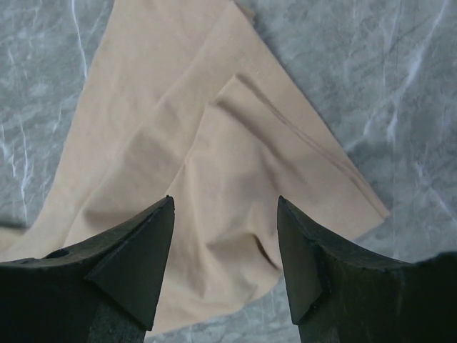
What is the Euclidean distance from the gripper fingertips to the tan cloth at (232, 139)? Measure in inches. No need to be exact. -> The tan cloth at (232, 139) sits 3 inches from the gripper's fingertips.
